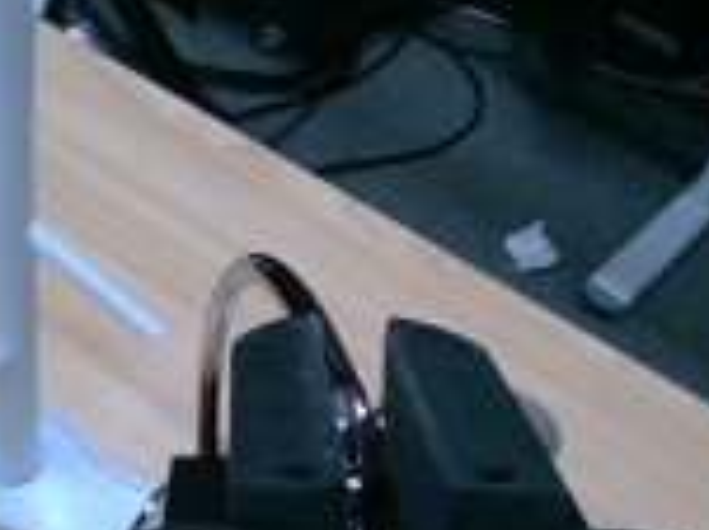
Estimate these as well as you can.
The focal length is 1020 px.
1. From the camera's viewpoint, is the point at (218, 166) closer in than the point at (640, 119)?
Yes
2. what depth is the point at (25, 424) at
The point at (25, 424) sits about 1.2 ft away.
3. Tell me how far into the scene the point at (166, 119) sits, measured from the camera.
It's about 1.9 ft away.
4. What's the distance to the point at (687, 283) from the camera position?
I'd say 5.3 ft.
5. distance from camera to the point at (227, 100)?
Looks like 5.7 ft.
